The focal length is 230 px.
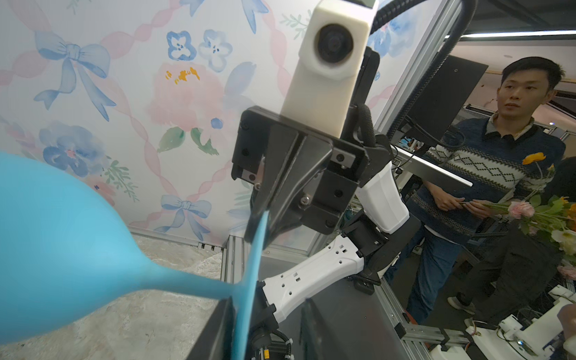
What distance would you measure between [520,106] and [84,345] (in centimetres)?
155.1

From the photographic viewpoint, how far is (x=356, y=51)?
0.420 feet

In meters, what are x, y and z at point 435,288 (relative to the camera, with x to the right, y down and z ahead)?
(0.901, 0.629, 1.535)

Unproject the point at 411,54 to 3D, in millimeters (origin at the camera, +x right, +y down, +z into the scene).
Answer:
(294, -285, 588)

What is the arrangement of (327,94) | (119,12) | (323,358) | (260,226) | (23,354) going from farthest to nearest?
(119,12) → (23,354) → (327,94) → (260,226) → (323,358)

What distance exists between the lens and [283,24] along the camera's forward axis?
1.602ft

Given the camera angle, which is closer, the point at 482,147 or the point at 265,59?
the point at 265,59

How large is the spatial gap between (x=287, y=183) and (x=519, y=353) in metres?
0.97

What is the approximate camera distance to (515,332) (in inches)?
28.38

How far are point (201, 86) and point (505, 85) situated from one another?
1.24 m

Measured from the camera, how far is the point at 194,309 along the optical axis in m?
0.51

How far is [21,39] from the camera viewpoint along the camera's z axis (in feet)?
1.39

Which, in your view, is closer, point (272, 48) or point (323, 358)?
point (323, 358)

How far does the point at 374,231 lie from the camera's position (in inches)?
18.07

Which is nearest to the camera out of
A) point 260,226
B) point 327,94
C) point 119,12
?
point 260,226

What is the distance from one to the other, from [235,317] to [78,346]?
0.49 m

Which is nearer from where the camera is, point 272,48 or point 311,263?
point 311,263

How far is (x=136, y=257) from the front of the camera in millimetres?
106

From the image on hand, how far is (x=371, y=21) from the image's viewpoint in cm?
12.1

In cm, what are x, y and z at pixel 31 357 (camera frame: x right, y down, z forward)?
(-40.5, 26.2, 33.2)

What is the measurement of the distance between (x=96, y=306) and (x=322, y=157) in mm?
135

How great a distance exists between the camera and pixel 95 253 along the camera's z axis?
92 mm

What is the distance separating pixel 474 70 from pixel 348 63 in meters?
0.73
